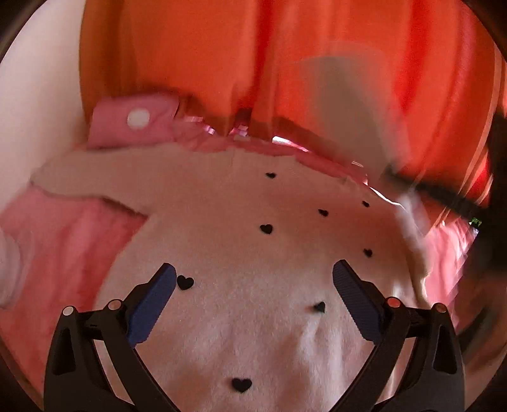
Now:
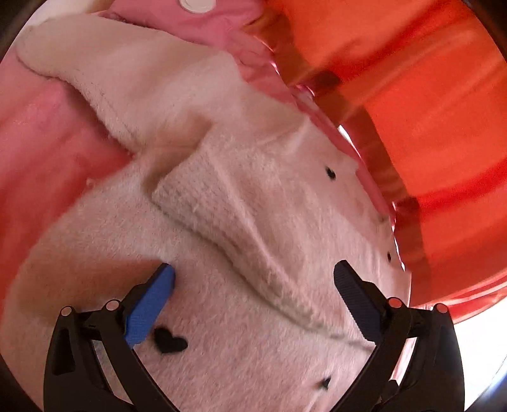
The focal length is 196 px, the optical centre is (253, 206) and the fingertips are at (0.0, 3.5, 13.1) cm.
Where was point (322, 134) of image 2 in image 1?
[257, 155]
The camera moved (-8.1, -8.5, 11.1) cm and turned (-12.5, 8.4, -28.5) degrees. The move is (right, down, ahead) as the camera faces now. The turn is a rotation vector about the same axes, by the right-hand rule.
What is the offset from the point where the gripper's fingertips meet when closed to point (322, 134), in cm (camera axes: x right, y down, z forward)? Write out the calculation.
Match in image 1: (257, 155)
Lens distortion: too large to triangulate
Depth ≈ 27.6 cm
Right of the camera ≈ 10.7 cm
Down from the camera ≈ -11.3 cm
From the fingertips = (right, down, depth) - fingertips = (10.7, -11.3, 27.6) - (0.0, 3.5, 13.1) = (10.7, -14.8, 14.5) cm
Between the fingers? no
